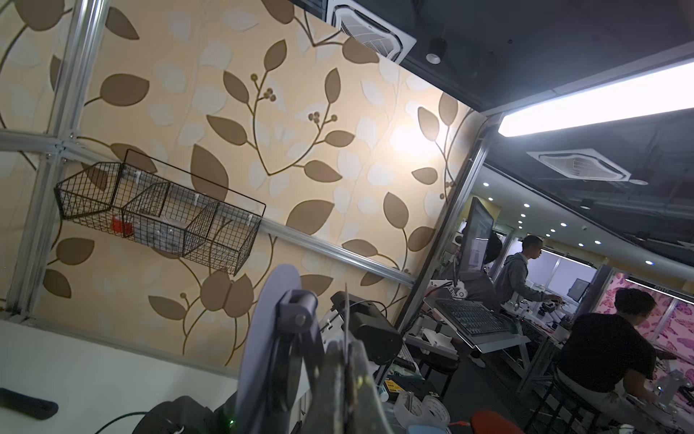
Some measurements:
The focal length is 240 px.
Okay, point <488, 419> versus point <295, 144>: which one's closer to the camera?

Point <295, 144>

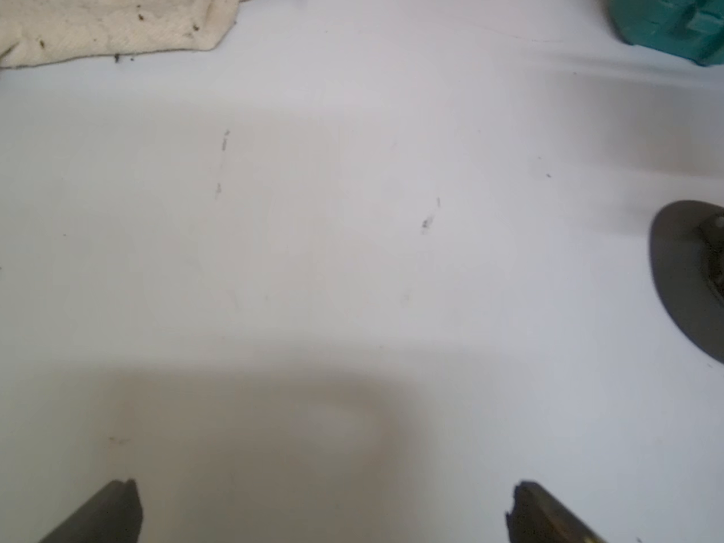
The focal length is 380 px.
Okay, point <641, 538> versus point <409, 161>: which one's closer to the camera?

Point <641, 538>

